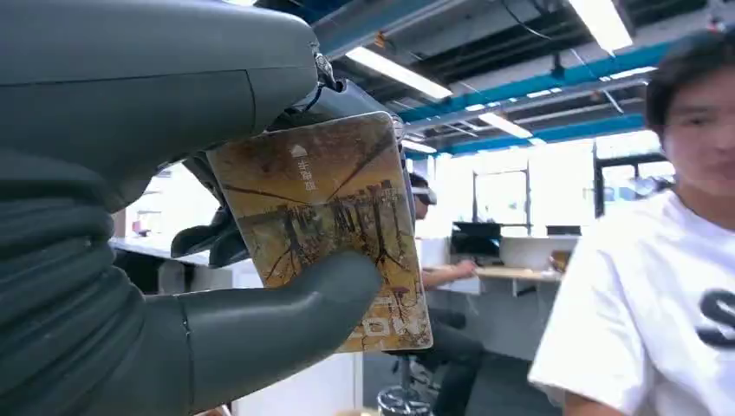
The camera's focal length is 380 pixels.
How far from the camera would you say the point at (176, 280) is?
Roughly 947 millimeters.
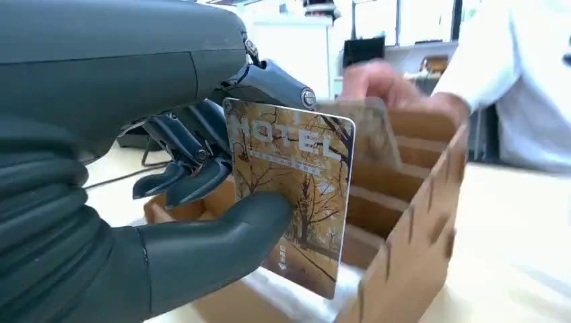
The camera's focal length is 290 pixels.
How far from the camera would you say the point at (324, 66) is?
Roughly 530 millimeters.
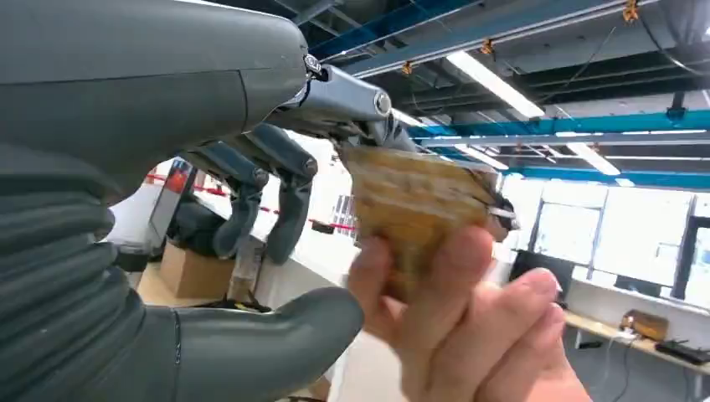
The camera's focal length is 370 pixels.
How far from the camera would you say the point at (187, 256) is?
Roughly 911 millimeters.
